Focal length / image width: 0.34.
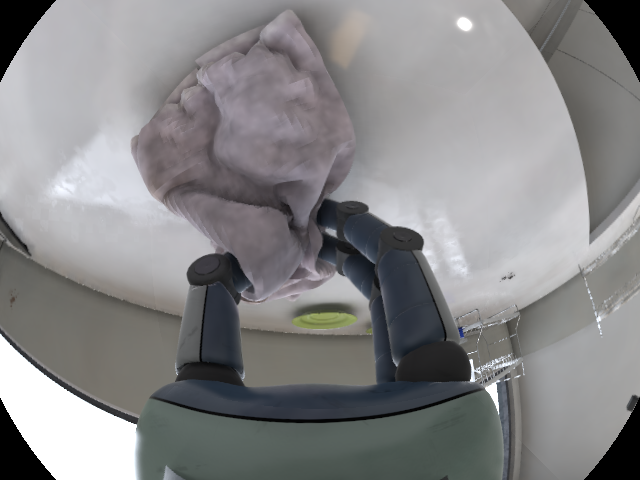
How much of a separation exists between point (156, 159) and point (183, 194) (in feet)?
0.083

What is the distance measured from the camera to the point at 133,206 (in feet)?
0.499

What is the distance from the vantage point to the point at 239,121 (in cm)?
7.1

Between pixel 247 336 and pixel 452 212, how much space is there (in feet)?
1.772

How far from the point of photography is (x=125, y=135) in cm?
9.6

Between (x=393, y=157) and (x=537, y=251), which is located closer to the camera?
(x=393, y=157)

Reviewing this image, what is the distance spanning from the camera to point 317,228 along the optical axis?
0.361ft

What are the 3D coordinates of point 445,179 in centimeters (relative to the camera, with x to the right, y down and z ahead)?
(10.1, -4.8, 14.7)

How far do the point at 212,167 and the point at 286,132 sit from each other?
0.046m

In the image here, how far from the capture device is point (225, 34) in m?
0.064

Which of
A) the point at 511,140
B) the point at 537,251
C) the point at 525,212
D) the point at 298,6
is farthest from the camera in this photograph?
the point at 537,251

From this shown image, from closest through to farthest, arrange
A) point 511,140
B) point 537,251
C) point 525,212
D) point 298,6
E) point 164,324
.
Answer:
point 298,6
point 511,140
point 525,212
point 537,251
point 164,324

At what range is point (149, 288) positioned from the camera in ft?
1.044

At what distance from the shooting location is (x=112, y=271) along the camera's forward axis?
0.266 meters

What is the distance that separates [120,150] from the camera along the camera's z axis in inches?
4.09

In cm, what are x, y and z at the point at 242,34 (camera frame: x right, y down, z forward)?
(-3.7, -9.8, 6.4)

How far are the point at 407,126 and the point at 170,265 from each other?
1.014ft

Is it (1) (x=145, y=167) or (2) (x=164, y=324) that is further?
(2) (x=164, y=324)

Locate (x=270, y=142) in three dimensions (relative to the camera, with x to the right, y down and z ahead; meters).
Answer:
(-0.020, -0.039, 0.079)

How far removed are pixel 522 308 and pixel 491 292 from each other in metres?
1.018

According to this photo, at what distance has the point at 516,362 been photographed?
1.682 ft

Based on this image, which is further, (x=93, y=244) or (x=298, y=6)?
(x=93, y=244)

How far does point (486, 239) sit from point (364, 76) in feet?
0.813
